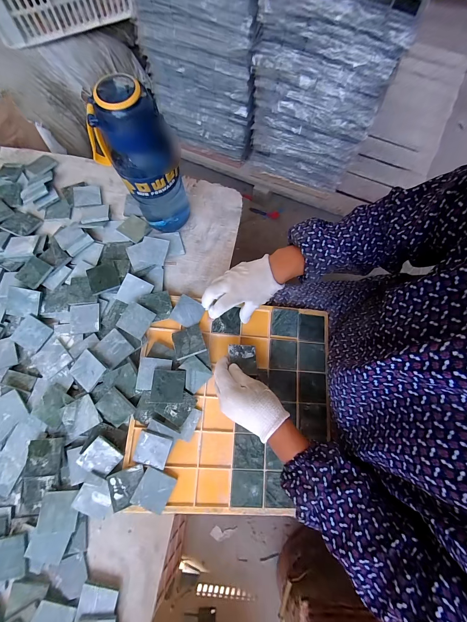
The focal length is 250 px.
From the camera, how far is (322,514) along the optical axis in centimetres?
29.7

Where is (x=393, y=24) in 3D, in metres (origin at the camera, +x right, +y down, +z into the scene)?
(0.318, -0.569, 0.499)

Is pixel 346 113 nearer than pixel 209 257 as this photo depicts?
No

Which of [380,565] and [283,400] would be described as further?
[283,400]

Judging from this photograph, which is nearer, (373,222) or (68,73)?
(373,222)

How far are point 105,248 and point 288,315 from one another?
0.360 m

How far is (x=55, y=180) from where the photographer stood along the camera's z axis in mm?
517

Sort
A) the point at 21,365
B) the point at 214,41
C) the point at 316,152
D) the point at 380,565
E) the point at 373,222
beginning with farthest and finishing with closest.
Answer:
the point at 316,152 → the point at 214,41 → the point at 21,365 → the point at 373,222 → the point at 380,565

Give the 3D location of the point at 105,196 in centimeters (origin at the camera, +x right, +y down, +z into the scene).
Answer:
(-25.8, -23.2, 50.9)

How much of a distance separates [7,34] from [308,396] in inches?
44.43

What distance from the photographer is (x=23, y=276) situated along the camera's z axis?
0.431 m

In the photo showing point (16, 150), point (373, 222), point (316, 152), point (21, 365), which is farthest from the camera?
point (316, 152)

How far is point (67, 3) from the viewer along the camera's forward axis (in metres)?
0.662

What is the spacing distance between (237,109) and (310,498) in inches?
39.91

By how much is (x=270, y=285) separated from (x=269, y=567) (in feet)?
2.961

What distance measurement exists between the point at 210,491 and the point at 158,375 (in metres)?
0.201

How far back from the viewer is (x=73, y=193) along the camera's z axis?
0.489 metres

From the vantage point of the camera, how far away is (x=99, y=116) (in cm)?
27.2

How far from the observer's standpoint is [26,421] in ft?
1.277

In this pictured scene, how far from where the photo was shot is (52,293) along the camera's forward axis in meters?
0.438

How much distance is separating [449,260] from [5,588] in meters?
0.689

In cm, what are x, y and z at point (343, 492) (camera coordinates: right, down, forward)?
(12.5, 20.7, 28.7)

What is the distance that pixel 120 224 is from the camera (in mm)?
475
